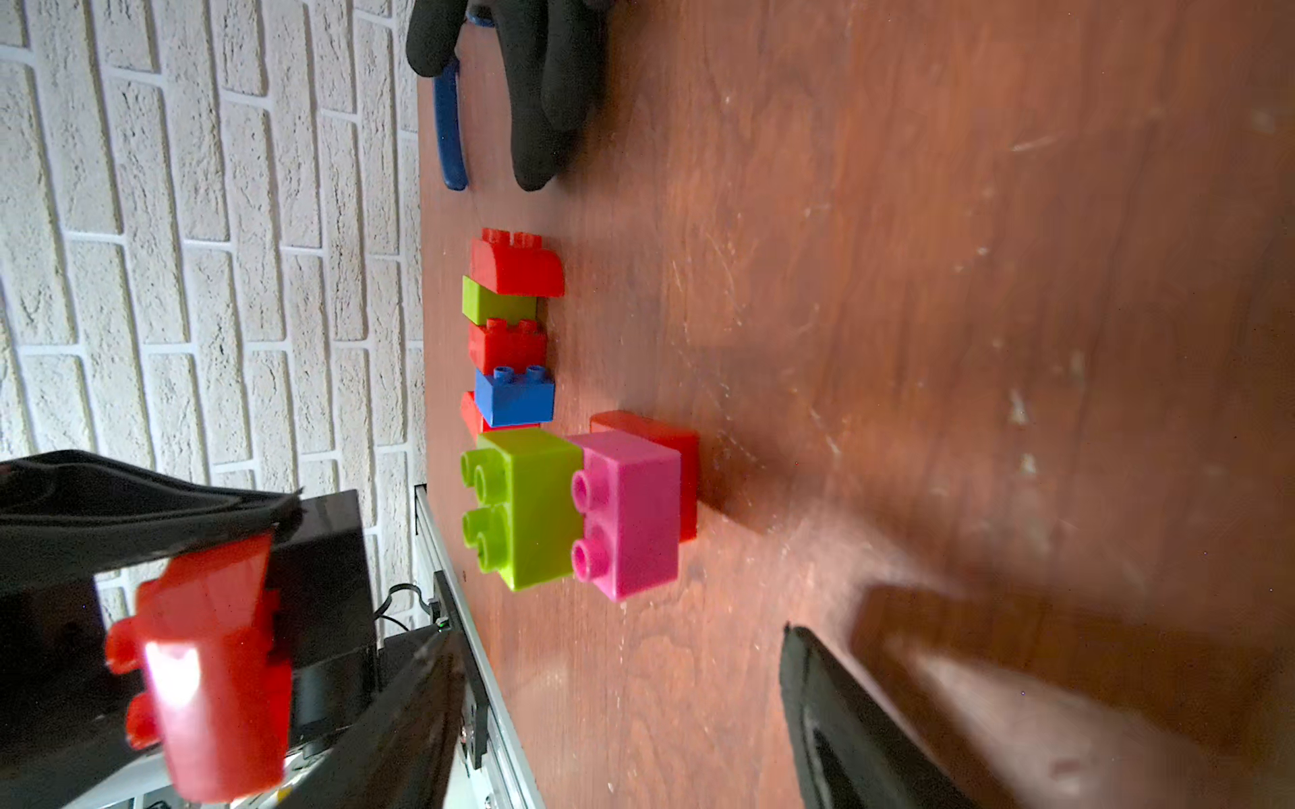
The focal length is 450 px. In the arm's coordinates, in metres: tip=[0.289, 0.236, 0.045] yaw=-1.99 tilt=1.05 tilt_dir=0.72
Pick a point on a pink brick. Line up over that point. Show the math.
Pink brick: pixel (631, 512)
Spot straight below the gripper: (754, 604)
Offset right in the picture ≈ -0.009 m
Offset up in the picture ≈ 0.025 m
Picture right, in the arm's axes = (cos(yaw), sin(yaw)) = (cos(-1.99), sin(-1.99)) = (-0.407, -0.913)
Picture up, in the arm's axes = (-sin(yaw), cos(yaw)) = (0.913, -0.407)
Move = offset right × picture right + offset up × picture up = -0.009 × (-0.407, -0.913) + 0.025 × (0.913, -0.407) = (0.026, -0.002) m
Target = tip + move = (0.289, 0.236) + (0.026, -0.002) = (0.315, 0.234) m
Distance to move = √(0.026² + (-0.002)²) = 0.026 m
Already lined up (within 0.02 m)? 0.026 ≥ 0.02, so no
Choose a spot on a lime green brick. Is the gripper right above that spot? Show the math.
Lime green brick: pixel (525, 504)
Spot straight below the gripper: (754, 604)
Offset right in the picture ≈ -0.028 m
Offset up in the picture ≈ 0.025 m
Picture right, in the arm's axes = (cos(yaw), sin(yaw)) = (cos(-1.99), sin(-1.99)) = (-0.407, -0.913)
Picture up, in the arm's axes = (-sin(yaw), cos(yaw)) = (0.913, -0.407)
Move = offset right × picture right + offset up × picture up = -0.028 × (-0.407, -0.913) + 0.025 × (0.913, -0.407) = (0.034, 0.015) m
Target = tip + move = (0.289, 0.236) + (0.034, 0.015) = (0.323, 0.251) m
Distance to move = √(0.034² + 0.015²) = 0.037 m
Lined up (within 0.02 m)? 0.037 ≥ 0.02, so no
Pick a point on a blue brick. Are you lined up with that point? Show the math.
Blue brick: pixel (516, 398)
Spot straight below the gripper: (754, 604)
Offset right in the picture ≈ -0.132 m
Offset up in the picture ≈ 0.039 m
Picture right, in the arm's axes = (cos(yaw), sin(yaw)) = (cos(-1.99), sin(-1.99)) = (-0.407, -0.913)
Picture up, in the arm's axes = (-sin(yaw), cos(yaw)) = (0.913, -0.407)
Move = offset right × picture right + offset up × picture up = -0.132 × (-0.407, -0.913) + 0.039 × (0.913, -0.407) = (0.089, 0.105) m
Target = tip + move = (0.289, 0.236) + (0.089, 0.105) = (0.378, 0.341) m
Distance to move = √(0.089² + 0.105²) = 0.138 m
Lined up (within 0.02 m)? 0.138 ≥ 0.02, so no
